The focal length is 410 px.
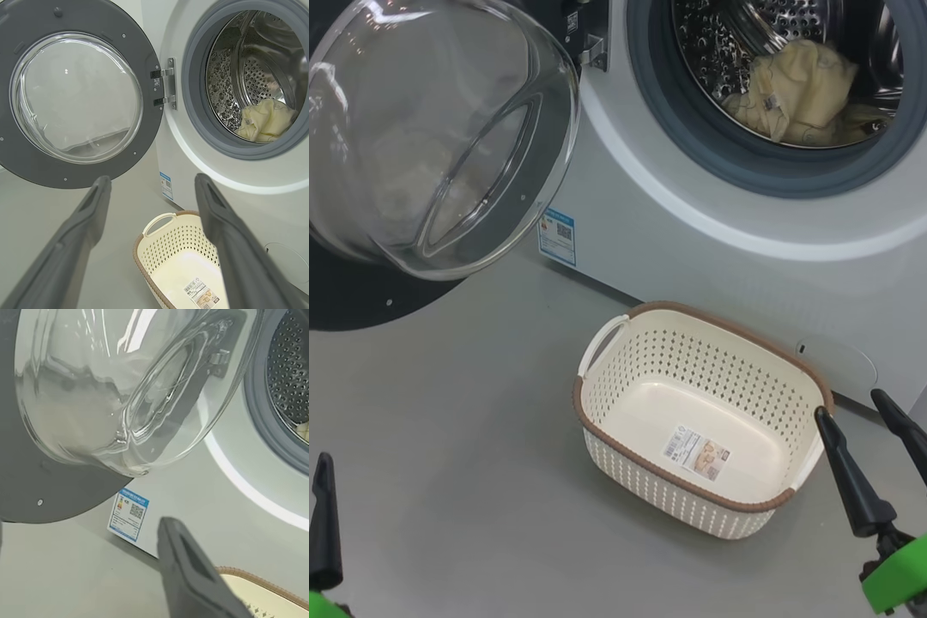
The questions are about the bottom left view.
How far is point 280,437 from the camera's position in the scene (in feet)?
2.057

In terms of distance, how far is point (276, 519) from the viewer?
655 millimetres

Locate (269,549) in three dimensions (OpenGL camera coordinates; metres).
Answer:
(0.177, -0.136, -0.678)

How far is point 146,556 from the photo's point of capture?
82.7cm

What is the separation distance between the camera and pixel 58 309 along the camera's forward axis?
0.299 metres

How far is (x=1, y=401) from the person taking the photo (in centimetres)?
30.9

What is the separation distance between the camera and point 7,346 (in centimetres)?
29.2

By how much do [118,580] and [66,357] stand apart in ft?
1.732

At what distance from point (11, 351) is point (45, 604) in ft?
1.593

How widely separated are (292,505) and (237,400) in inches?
7.10

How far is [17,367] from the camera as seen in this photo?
306 millimetres

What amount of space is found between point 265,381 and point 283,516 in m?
0.205

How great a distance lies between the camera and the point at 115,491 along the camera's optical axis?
21.65 inches

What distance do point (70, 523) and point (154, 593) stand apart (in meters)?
0.232

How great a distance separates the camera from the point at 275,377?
25.34 inches

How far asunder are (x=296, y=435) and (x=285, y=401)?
0.212 feet

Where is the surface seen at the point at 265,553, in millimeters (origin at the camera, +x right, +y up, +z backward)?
(173, -144, -684)

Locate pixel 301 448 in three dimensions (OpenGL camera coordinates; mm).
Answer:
(205, 21, -624)
